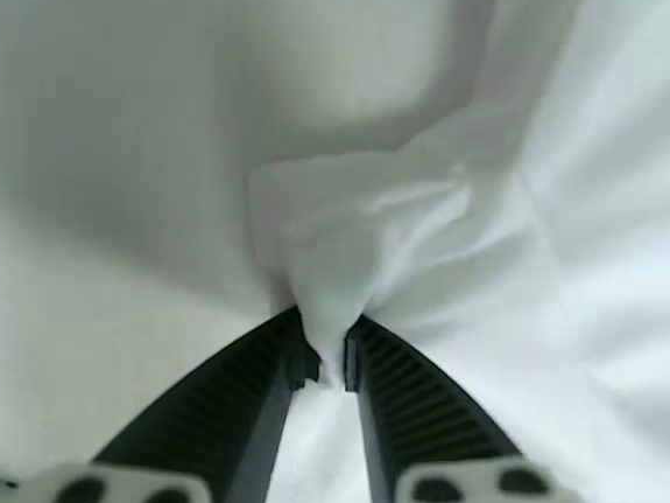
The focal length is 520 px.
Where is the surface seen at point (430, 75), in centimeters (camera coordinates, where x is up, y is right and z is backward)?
(2.9, 1.6, -8.6)

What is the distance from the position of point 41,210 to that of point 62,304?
0.023 m

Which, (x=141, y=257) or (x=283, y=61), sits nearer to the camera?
(x=283, y=61)

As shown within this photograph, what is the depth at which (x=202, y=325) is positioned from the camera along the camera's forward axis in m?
0.116

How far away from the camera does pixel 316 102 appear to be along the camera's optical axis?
0.292ft

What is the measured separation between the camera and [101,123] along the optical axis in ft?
0.310

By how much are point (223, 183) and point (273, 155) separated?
1.1 centimetres

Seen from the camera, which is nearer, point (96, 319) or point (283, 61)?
point (283, 61)

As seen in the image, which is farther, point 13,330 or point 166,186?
point 13,330

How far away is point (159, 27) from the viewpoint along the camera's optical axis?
86 mm

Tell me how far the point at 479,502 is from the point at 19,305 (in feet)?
0.337

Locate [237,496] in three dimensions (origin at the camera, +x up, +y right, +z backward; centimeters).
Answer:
(-3.8, -1.5, -8.3)

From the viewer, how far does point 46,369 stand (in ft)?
0.415

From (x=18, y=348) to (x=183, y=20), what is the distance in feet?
0.284

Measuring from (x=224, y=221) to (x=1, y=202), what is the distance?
44mm

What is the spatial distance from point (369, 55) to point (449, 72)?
13mm

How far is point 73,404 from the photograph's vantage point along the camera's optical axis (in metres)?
0.132

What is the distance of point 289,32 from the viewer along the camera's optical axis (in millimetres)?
84

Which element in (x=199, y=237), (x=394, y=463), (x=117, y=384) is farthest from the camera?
(x=117, y=384)

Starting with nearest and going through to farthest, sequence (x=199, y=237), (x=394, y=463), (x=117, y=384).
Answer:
1. (x=394, y=463)
2. (x=199, y=237)
3. (x=117, y=384)

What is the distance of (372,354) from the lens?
11.1cm

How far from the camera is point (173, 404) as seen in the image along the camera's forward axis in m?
0.095

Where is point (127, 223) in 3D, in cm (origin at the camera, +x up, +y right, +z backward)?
(0.6, -4.1, -10.4)
